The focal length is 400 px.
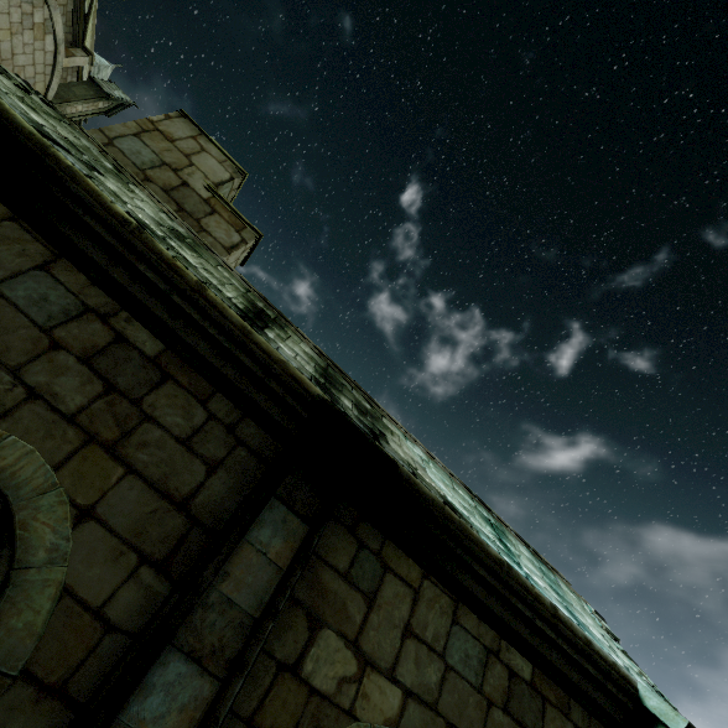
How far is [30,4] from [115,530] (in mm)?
23278

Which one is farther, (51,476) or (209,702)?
(51,476)

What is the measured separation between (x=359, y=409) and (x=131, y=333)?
2.60m

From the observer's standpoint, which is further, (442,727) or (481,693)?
(481,693)

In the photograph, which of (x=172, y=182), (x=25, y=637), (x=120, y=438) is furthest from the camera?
(x=172, y=182)

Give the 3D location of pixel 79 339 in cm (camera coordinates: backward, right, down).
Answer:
(-241, -175, -15)

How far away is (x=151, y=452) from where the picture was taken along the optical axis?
2.37 m

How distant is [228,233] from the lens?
554 centimetres

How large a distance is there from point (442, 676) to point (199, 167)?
21.7 ft

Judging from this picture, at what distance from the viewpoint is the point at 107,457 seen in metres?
2.24

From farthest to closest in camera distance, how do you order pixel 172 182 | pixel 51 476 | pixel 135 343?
pixel 172 182
pixel 135 343
pixel 51 476

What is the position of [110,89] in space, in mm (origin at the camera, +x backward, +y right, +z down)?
(-21515, -13863, -14993)

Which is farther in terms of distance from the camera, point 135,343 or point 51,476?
point 135,343

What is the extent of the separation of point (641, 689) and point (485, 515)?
2137mm

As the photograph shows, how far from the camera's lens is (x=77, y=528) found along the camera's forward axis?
2020mm

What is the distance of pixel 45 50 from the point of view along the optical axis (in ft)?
56.1

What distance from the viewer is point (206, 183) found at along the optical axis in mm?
5712

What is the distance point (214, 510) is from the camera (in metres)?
2.43

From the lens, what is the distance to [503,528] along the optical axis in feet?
18.0

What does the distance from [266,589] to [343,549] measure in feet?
2.21

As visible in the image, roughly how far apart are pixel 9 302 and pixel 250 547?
2020 mm

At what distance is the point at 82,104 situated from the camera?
20.3 m

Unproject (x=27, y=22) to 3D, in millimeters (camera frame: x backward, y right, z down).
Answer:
(-15827, -13565, -13750)
